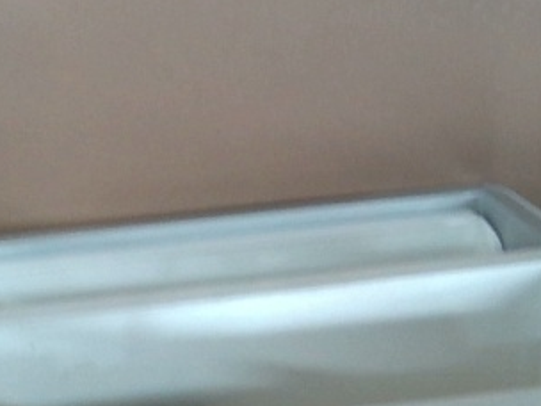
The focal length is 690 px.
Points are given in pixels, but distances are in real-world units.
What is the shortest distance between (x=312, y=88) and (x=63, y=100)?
109mm

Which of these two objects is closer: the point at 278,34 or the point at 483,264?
the point at 483,264

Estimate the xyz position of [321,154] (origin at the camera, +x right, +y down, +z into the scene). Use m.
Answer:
(0.023, -0.022, 0.322)

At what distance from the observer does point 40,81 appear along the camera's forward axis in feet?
0.963

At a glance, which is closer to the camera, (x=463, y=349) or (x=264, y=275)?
(x=463, y=349)

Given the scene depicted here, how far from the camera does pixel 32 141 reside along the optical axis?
302 mm

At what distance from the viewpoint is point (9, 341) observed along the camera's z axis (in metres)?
0.235

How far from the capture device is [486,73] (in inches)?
12.51

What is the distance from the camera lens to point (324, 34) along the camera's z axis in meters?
0.302

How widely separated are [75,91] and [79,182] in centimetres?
4.2

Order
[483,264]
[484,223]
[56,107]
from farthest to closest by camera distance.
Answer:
[484,223] > [56,107] > [483,264]

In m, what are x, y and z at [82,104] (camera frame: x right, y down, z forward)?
(-0.082, -0.043, 0.299)

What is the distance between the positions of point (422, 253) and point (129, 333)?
0.148m

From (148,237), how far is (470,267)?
0.140 meters

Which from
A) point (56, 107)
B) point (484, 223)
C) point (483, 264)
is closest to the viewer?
point (483, 264)

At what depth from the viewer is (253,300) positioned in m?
0.244

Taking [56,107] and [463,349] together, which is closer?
[463,349]

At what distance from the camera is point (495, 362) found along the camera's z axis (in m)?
0.270

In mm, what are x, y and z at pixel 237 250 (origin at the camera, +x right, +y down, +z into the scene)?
(-15, 22, 313)

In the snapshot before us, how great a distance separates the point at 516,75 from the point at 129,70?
172 millimetres

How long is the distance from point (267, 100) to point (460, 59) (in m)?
0.086

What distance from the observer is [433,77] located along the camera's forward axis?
0.315 metres

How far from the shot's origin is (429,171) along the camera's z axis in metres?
0.332
